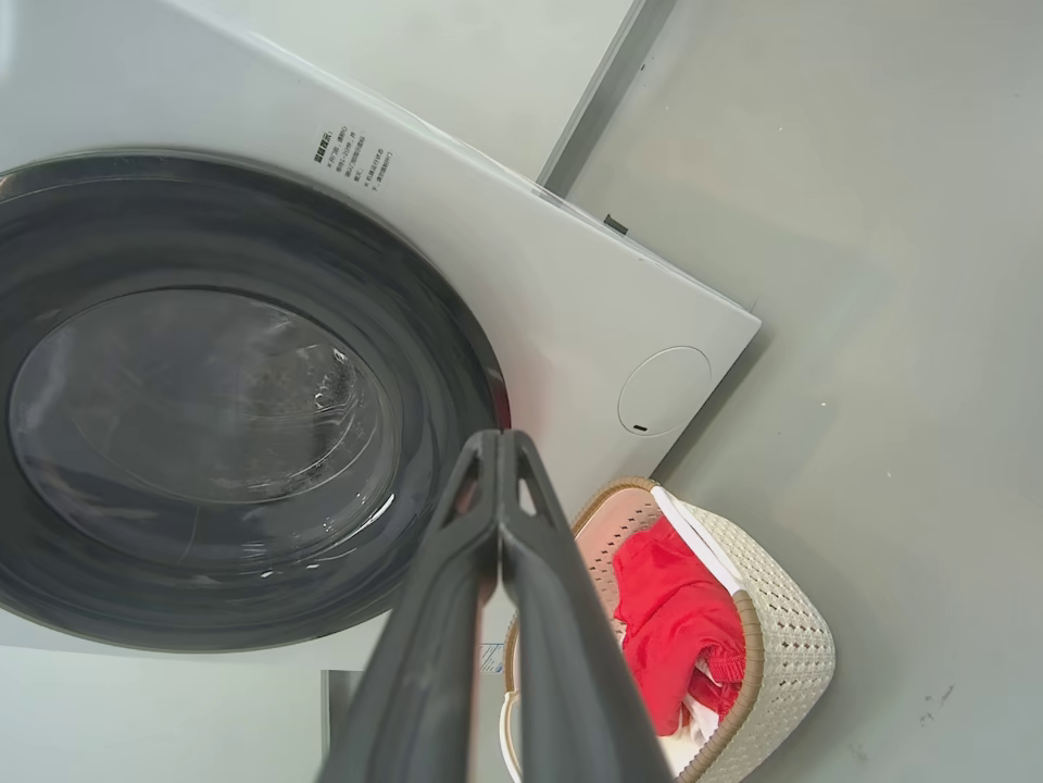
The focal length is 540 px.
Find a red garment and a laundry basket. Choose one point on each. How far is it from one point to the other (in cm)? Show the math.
Red garment: at (678, 612), depth ≈ 44.3 cm
Laundry basket: at (789, 643), depth ≈ 39.9 cm
Offset across the image ≈ 7.2 cm
Depth offset = 44.3 - 39.9 = 4.4 cm
Distance = √(offset across the image² + depth offset²) = √(7.2² + 4.4²) = 8.4 cm
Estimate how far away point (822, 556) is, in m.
0.477
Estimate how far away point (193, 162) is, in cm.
33.0
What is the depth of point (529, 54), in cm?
89.5
